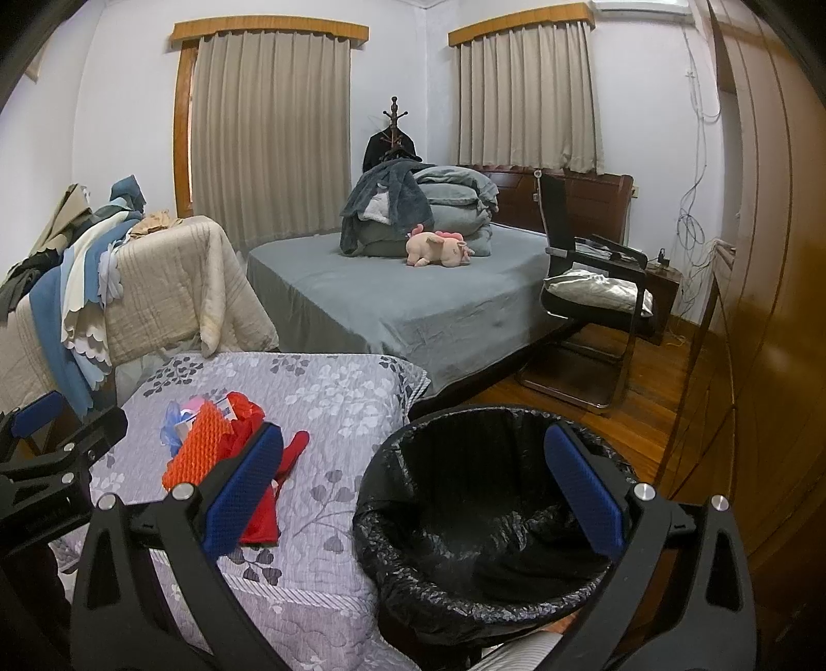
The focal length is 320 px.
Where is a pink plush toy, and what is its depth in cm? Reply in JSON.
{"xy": [448, 250], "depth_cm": 137.7}
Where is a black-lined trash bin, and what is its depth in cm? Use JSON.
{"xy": [471, 543], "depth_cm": 40.9}
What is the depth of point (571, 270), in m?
1.35
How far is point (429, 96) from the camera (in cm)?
274.5
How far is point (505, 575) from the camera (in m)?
0.34
